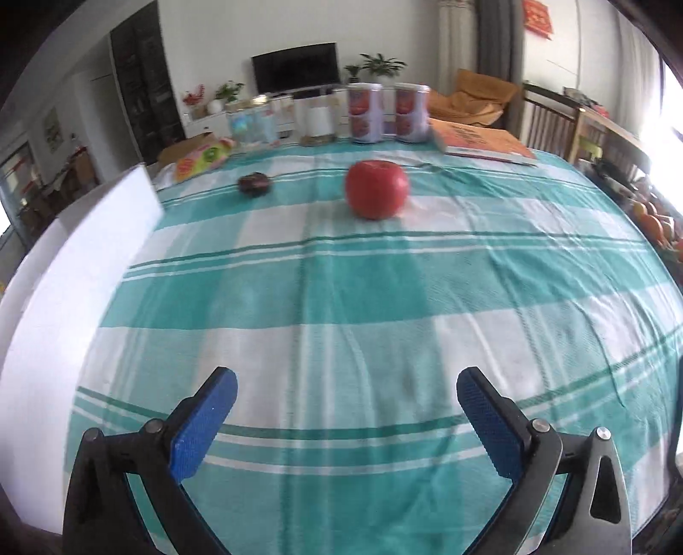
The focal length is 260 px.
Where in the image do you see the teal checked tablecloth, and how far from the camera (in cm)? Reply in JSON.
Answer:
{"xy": [363, 308], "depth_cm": 19.9}

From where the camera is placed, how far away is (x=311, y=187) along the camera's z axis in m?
0.331

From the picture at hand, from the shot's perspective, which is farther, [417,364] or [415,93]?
[415,93]

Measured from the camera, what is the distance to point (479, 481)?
10.9 cm

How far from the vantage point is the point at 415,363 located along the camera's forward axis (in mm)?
165

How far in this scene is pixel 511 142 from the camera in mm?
400

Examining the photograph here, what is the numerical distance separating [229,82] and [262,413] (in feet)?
10.371

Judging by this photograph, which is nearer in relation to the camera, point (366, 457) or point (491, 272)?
point (366, 457)

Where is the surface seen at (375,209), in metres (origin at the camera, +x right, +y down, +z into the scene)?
(0.029, -0.083, 0.251)

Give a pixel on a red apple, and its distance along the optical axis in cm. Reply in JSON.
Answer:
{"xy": [377, 189], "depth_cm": 23.8}

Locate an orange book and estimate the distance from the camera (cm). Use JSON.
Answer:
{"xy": [478, 141], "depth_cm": 39.1}

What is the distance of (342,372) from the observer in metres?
0.165

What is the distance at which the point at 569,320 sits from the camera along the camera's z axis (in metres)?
0.170

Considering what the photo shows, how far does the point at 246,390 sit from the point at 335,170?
328mm

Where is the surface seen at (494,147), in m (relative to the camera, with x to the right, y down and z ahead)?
(0.279, -0.272, 0.379)

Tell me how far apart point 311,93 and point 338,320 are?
43.9 centimetres

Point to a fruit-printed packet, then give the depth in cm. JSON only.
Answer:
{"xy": [200, 160], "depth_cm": 41.7}

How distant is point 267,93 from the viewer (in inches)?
81.82

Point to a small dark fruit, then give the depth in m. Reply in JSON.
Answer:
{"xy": [254, 184], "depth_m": 0.313}

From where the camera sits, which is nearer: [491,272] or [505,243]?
[491,272]

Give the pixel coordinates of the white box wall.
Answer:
(64, 273)

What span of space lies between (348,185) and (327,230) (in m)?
0.052

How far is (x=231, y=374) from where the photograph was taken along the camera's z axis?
10.9cm
